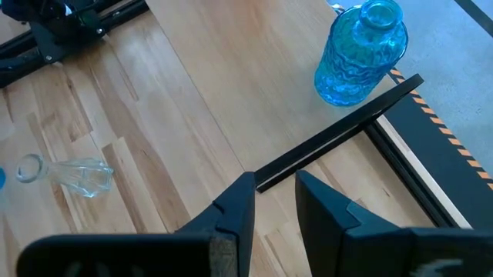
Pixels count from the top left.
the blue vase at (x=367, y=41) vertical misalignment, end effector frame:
Up: 6cm
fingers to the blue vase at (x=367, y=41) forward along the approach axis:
11cm
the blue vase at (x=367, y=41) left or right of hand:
Right
